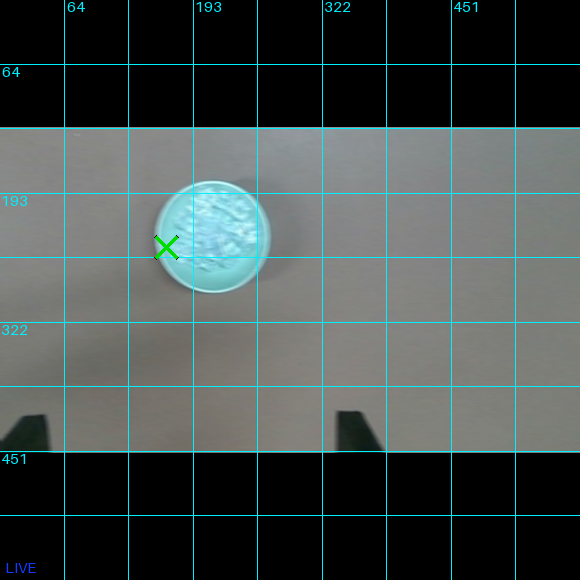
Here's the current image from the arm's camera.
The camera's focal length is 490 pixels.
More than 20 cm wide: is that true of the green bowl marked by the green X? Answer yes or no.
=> No
